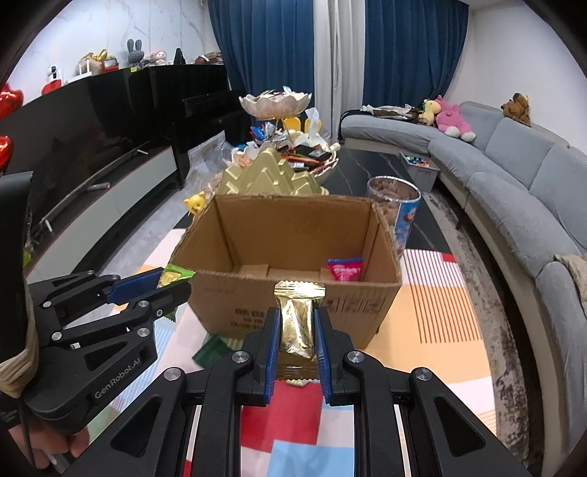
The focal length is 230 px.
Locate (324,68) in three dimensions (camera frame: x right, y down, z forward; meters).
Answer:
(0.294, -1.979, 1.829)

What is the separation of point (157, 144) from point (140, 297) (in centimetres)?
192.6

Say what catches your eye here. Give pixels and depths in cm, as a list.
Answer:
- pink packet (345, 270): 33.4 cm

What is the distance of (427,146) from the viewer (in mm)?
1484

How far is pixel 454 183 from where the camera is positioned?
1154 millimetres

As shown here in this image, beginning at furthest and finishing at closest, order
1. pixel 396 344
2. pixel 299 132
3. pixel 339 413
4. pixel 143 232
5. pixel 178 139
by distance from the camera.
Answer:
pixel 178 139
pixel 143 232
pixel 299 132
pixel 396 344
pixel 339 413

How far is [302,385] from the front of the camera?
0.822 ft

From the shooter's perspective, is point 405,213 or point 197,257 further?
point 405,213

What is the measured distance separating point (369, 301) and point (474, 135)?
229.5cm

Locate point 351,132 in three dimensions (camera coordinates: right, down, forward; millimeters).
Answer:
(449, -992, 1641)

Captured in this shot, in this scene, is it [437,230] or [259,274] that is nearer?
[259,274]

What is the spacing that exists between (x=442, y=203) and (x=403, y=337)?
1.487m

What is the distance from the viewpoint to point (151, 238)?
119.0 centimetres

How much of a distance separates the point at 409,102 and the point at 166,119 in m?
2.474

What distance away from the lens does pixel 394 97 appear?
1.929 metres

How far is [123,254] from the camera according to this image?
1.090 meters

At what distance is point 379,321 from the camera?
0.739ft

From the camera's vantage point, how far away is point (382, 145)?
163.1 centimetres
